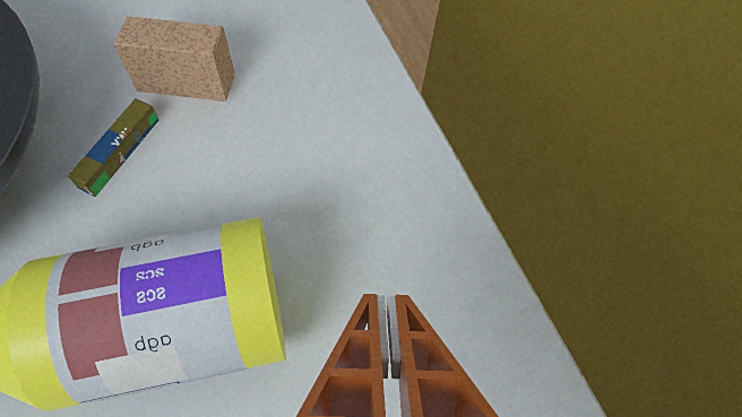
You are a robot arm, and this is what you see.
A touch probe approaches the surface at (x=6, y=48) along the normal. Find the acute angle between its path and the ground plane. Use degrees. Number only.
42
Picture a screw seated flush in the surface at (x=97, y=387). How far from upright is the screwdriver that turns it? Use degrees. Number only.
71
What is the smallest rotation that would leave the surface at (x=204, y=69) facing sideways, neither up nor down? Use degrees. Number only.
0
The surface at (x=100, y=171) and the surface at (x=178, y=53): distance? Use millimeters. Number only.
71
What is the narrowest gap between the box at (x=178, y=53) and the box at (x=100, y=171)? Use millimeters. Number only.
14
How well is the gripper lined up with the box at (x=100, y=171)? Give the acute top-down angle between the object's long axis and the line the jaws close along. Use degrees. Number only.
65
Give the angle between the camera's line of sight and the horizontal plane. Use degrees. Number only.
62
